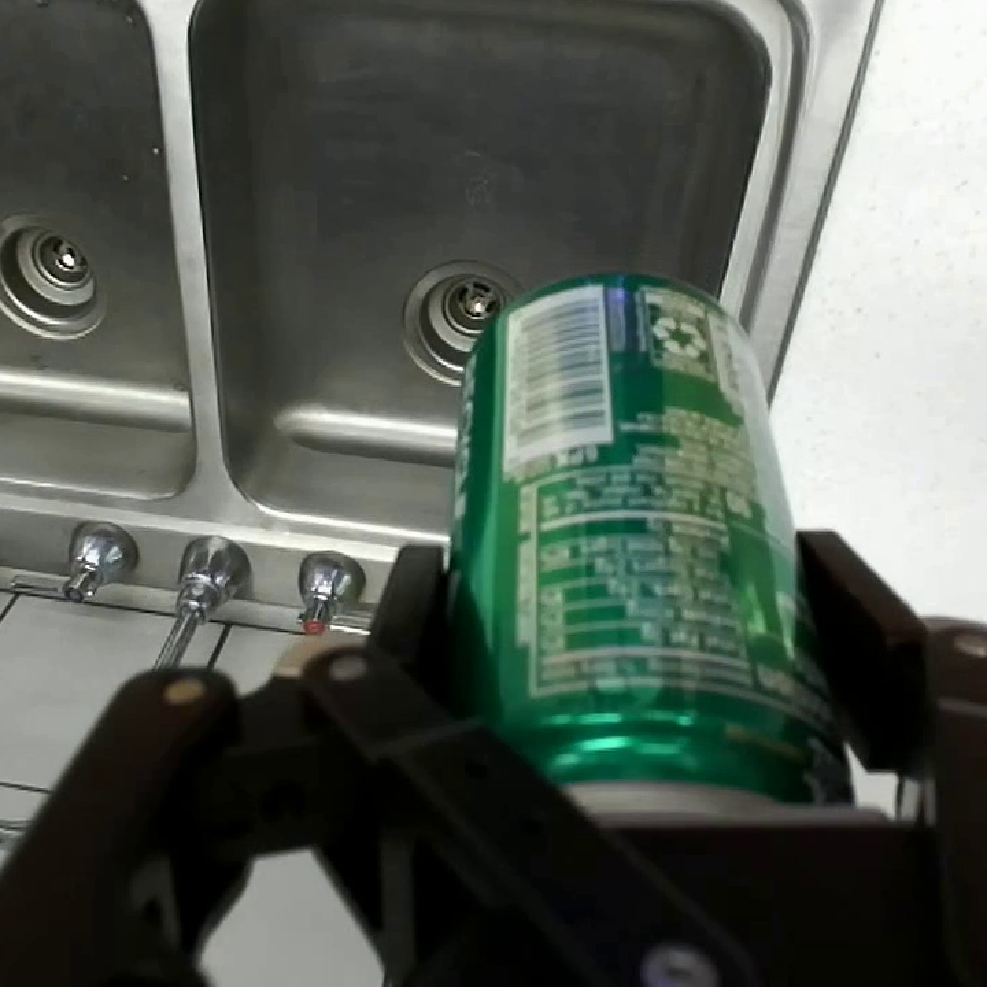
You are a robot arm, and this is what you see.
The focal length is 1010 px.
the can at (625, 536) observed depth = 5.4 in
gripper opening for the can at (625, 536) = 2.1 in
